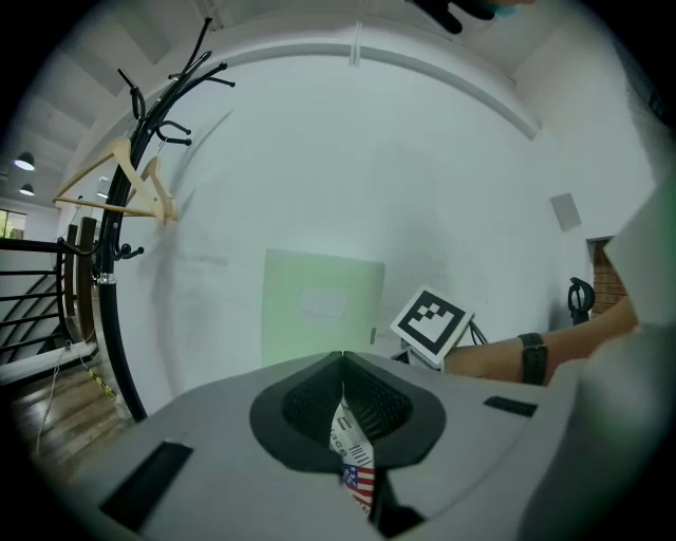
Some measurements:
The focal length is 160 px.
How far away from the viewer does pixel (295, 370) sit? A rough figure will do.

about 0.08 metres

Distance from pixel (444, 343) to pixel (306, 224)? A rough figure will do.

about 0.38 metres

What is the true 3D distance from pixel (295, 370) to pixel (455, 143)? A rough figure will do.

about 0.80 metres

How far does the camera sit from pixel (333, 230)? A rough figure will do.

about 0.40 metres

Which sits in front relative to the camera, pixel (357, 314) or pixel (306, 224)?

pixel (357, 314)

